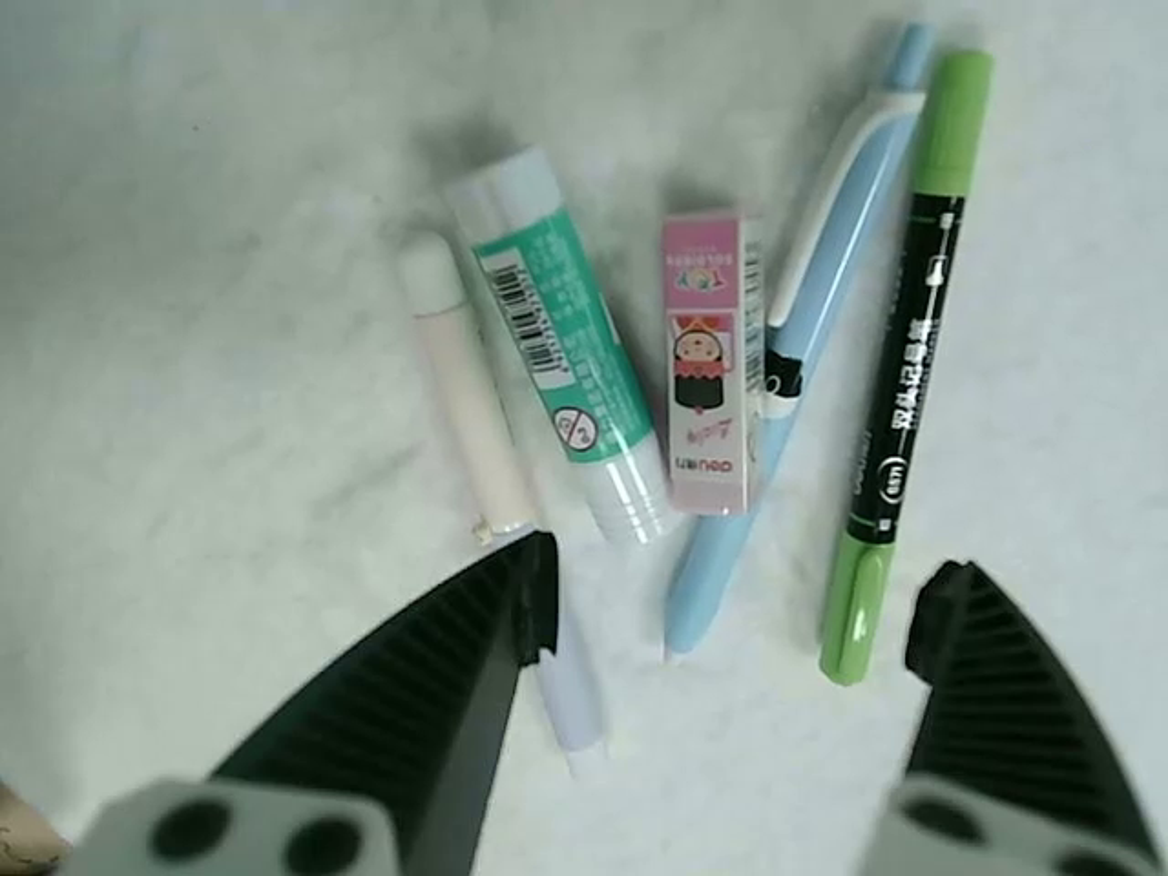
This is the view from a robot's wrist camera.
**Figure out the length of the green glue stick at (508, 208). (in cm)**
7.8 centimetres.

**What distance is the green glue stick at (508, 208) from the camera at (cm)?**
14.3 centimetres.

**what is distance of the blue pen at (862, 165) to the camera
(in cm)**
15.5 centimetres.

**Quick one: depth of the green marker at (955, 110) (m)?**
0.153 metres.

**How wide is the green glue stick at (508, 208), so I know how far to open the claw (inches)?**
0.7 inches.

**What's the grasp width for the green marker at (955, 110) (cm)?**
1.0 centimetres.

